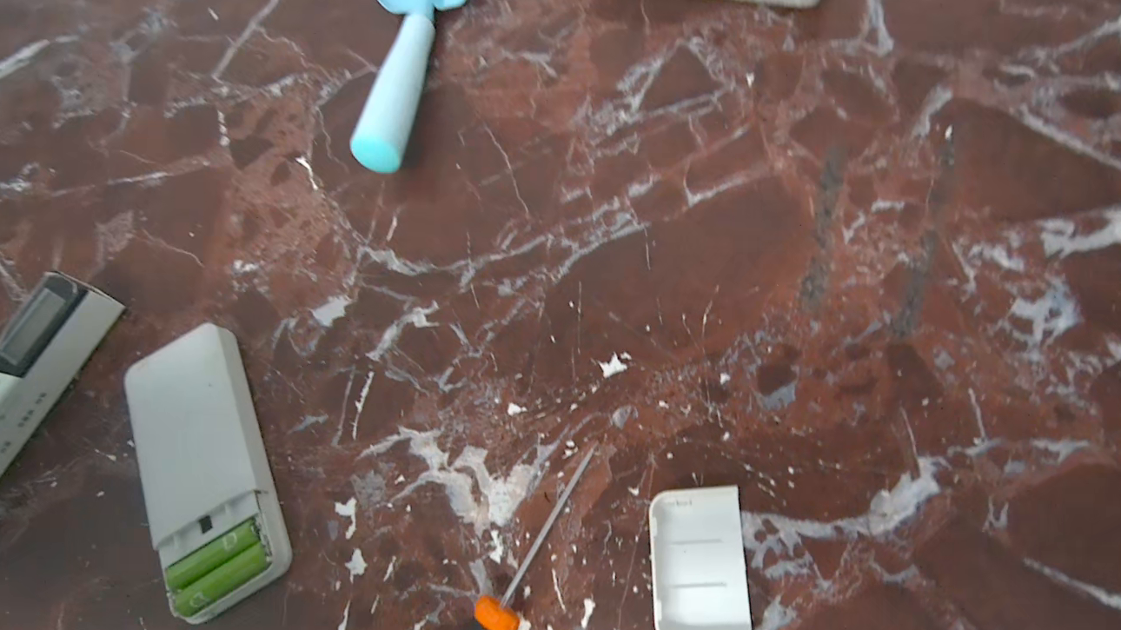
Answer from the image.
Prompt: Check whether the width of the white rectangular plastic remote near 197,452 is under 3 centimeters.
A. No
B. Yes
Response: A

Prompt: Find the distance between the white rectangular plastic remote near 197,452 and the camera.
A. 28.0 centimeters
B. 52.2 centimeters
C. 15.1 centimeters
D. 8.1 centimeters
Response: A

Prompt: Length of the white rectangular plastic remote near 197,452?
A. 7.4 centimeters
B. 13.0 centimeters
Response: B

